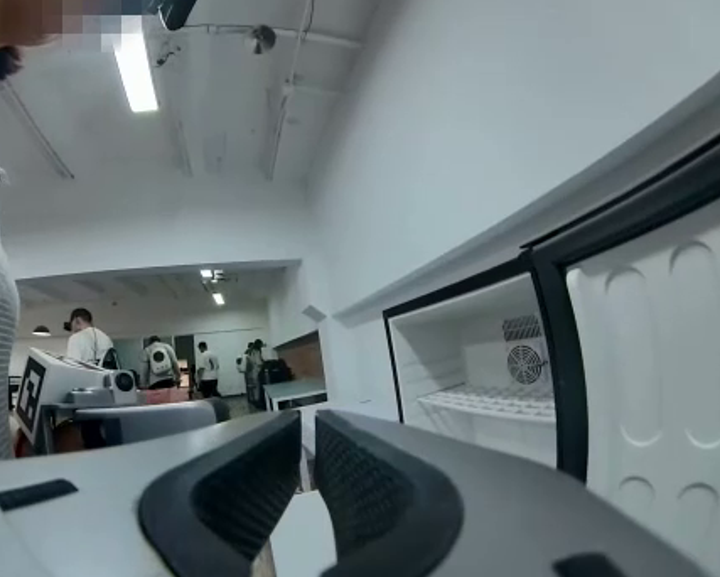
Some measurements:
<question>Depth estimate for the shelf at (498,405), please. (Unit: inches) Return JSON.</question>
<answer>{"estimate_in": 17}</answer>
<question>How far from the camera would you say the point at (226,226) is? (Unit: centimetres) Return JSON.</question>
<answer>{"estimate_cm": 237}</answer>
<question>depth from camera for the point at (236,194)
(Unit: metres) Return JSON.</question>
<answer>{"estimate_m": 2.51}</answer>
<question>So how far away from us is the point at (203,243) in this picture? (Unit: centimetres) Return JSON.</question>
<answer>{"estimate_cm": 221}</answer>
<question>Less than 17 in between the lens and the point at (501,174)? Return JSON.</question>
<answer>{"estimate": false}</answer>
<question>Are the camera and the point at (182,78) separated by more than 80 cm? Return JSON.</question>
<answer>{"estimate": true}</answer>
